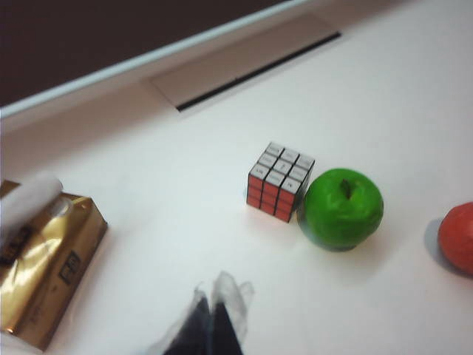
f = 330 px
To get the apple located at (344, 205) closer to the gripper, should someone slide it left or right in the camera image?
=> left
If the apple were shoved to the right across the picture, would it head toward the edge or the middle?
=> the edge
